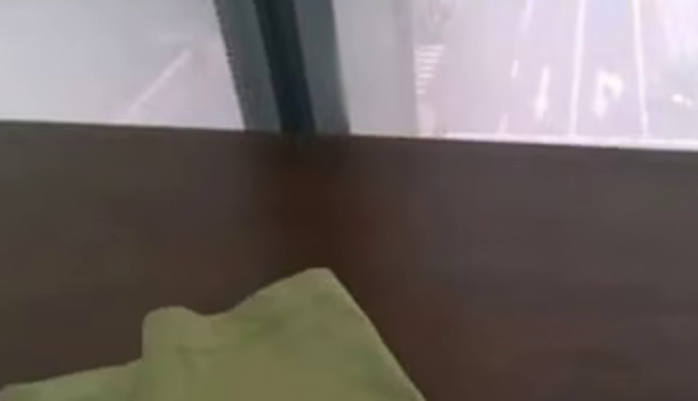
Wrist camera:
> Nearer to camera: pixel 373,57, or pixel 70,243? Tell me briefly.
Pixel 373,57 and pixel 70,243 differ in depth, and the closer of them is pixel 70,243.
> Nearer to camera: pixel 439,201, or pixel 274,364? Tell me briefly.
Pixel 439,201 and pixel 274,364 differ in depth, and the closer of them is pixel 274,364.
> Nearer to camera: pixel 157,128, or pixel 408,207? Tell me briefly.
Pixel 157,128 and pixel 408,207 differ in depth, and the closer of them is pixel 408,207.
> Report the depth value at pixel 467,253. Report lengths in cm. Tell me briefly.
Seen from the camera, pixel 467,253 lies at a depth of 32.8 cm.
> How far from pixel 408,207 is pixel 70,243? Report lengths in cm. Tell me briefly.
Pixel 70,243 and pixel 408,207 are 18.5 cm apart.
